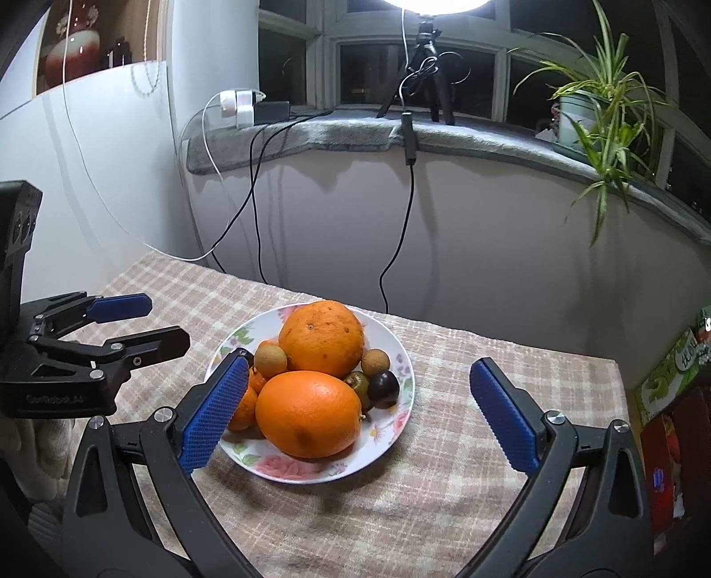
- Depth to the spot at (470, 438), please. I need it in centimeters. Answer in JSON.
- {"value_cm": 18.9}
- When you look at this picture and think about how far things are from the camera, which would you say is nearer, the spot at (522, 380) or the spot at (476, 270)? Answer in JSON.
- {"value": "spot at (522, 380)"}
- Which has more distance from the camera: the spot at (398, 244) or the spot at (218, 260)? Answer in JSON.
- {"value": "spot at (218, 260)"}
